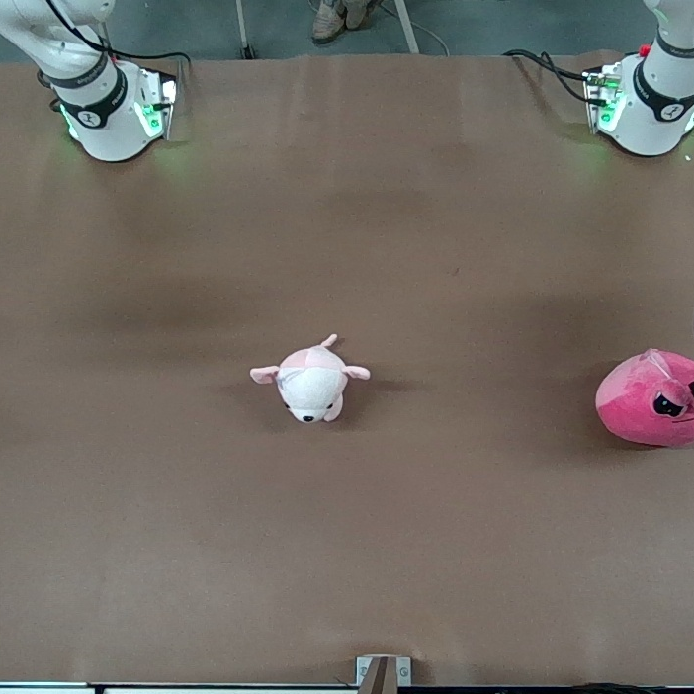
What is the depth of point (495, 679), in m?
0.957
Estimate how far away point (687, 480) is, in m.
1.051
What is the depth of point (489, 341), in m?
1.147
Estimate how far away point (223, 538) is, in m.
1.037
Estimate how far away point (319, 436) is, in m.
1.093
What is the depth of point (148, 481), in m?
1.070
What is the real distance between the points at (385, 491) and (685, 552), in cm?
47.6
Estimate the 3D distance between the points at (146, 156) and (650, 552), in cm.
115.9
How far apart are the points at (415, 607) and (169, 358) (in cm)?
58.8
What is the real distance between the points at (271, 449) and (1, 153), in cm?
83.8
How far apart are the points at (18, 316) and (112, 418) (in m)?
0.275
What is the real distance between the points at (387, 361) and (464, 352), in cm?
13.6
